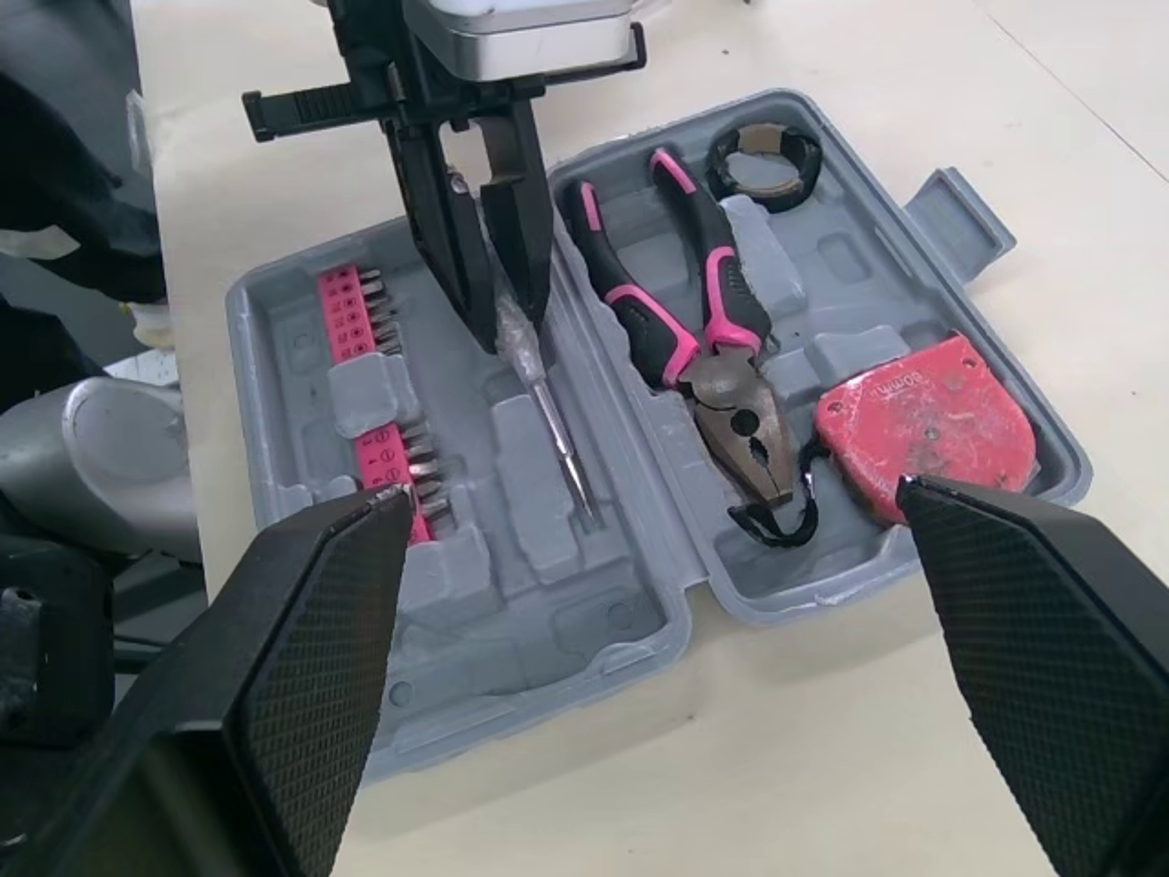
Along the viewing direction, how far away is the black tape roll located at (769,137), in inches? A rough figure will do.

approx. 11 inches

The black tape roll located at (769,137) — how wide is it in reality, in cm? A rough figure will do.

approx. 4 centimetres

